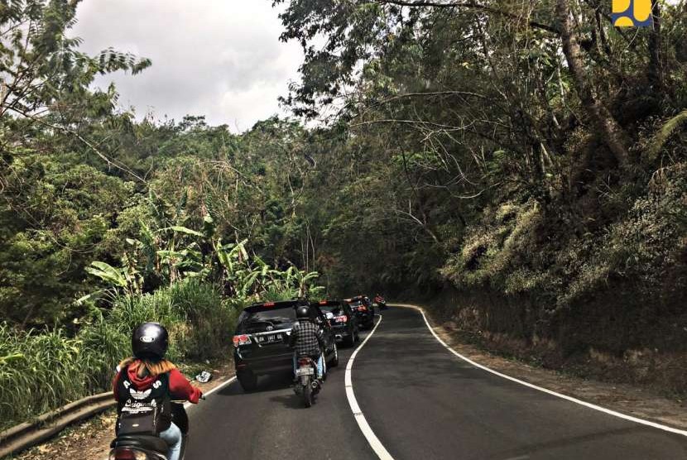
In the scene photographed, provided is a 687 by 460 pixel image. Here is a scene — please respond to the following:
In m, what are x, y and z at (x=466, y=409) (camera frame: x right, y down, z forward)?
(1.93, 2.83, 7.57)

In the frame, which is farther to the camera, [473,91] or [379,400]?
[473,91]

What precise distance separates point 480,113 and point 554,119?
96.2 inches

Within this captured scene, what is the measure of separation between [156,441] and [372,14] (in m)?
11.1

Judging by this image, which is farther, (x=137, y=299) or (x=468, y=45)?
(x=468, y=45)

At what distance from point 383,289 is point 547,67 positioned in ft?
164

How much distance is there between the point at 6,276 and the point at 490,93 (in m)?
15.9

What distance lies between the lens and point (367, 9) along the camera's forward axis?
11117 millimetres

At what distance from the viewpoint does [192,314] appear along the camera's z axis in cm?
1501

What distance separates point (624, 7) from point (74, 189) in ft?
106

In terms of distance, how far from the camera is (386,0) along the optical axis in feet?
40.6

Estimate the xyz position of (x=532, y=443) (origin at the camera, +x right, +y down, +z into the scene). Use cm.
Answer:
(224, 253, 572)

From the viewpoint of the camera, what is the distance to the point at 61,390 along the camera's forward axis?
7.53 metres

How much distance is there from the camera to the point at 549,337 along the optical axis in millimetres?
13930

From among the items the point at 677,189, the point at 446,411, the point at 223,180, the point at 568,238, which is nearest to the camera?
the point at 446,411

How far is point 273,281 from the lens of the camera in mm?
28750

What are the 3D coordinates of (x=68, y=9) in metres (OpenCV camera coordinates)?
(-4.88, -3.91, 8.55)

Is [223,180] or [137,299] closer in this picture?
[137,299]

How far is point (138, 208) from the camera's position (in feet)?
102

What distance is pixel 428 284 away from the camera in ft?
156

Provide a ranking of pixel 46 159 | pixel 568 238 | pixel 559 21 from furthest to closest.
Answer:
pixel 46 159, pixel 568 238, pixel 559 21

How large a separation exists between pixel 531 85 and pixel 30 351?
1453 cm

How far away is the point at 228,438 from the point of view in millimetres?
6633
